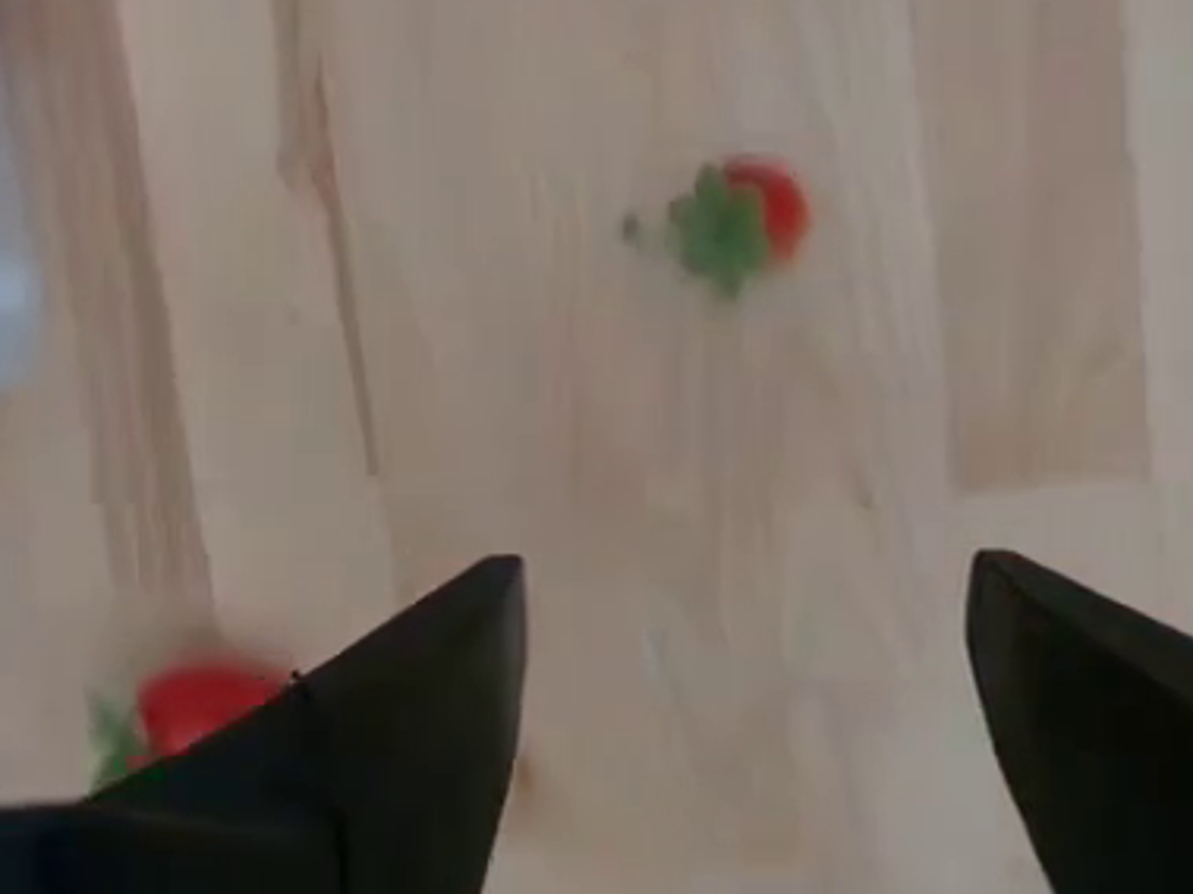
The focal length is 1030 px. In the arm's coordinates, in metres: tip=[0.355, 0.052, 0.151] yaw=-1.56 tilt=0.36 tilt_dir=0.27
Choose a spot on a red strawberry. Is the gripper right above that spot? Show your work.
Red strawberry: pixel (757, 174)
Going straight down, the gripper lands at: (752, 493)
Offset right in the image: about 0.001 m
Offset up in the image: about 0.077 m
Image right, in the arm's axes = (cos(yaw), sin(yaw)) = (cos(-1.56), sin(-1.56)) = (0.011, -1.000)
Image up, in the arm's axes = (-sin(yaw), cos(yaw)) = (1.000, 0.011)
Move = offset right * image right + offset up * image up = 0.001 * (0.011, -1.000) + 0.077 * (1.000, 0.011) = (0.077, 0.000) m
New position = tip + move = (0.355, 0.052) + (0.077, 0.000) = (0.432, 0.052) m
Length of the move = sqrt(0.077^2 + 0.000^2) = 0.077 m
Lined up (within 0.02 m)? 0.077 >= 0.02, so no
